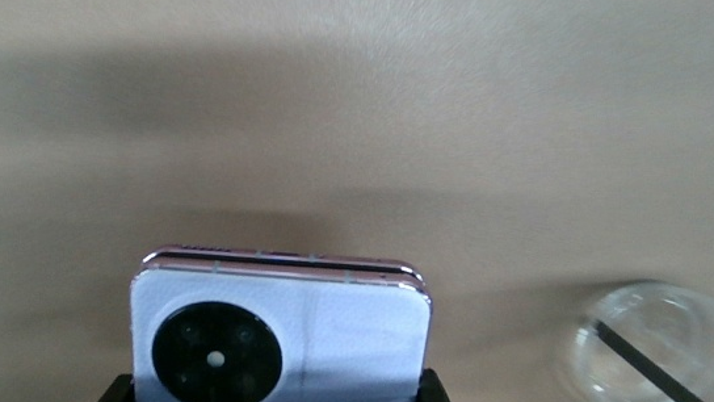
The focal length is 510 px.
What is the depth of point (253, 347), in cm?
12.8
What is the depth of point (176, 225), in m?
0.204
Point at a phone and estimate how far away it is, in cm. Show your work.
Pixel: (278, 361)
Edge pixels: (134, 379), (418, 379)
Apparent span = 418 − 134 = 284 px
True span ≈ 7.4 cm
Distance from the camera = focal length × true span / apparent span = 510 × 7.4 / 284 = 13.3 cm
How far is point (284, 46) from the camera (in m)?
0.186
